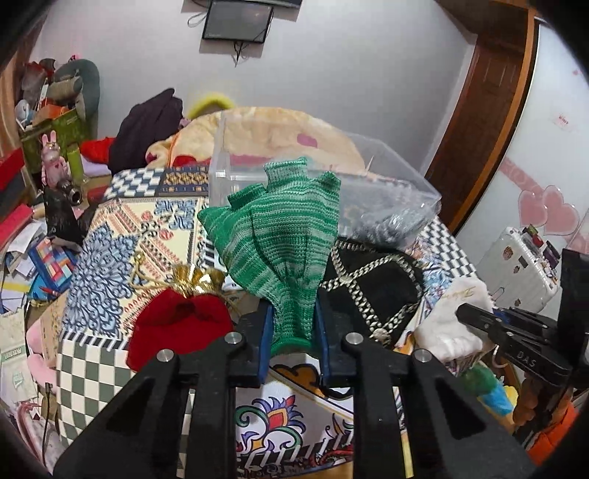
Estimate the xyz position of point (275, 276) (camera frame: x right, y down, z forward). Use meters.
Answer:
(-0.009, 0.018, 0.106)

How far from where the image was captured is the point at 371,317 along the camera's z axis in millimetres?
136

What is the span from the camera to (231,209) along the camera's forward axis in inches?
4.89

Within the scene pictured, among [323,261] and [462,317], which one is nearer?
[323,261]

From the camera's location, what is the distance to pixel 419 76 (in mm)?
1402

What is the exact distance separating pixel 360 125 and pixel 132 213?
74.57 inches

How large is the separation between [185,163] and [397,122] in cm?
189.9

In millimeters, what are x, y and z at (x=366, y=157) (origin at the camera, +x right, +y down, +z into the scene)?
(121, -137, 353)

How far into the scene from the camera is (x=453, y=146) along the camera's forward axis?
1720 mm

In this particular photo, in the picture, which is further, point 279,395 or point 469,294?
point 469,294

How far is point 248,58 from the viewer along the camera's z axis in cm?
112.0

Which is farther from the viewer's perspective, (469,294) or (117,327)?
(469,294)

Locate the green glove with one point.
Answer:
(280, 236)

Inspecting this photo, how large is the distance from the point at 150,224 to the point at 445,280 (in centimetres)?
35.9

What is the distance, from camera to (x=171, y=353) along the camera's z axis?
65 mm

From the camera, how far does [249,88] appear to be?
1277mm

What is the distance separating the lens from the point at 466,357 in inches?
6.23

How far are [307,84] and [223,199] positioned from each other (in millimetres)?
1595
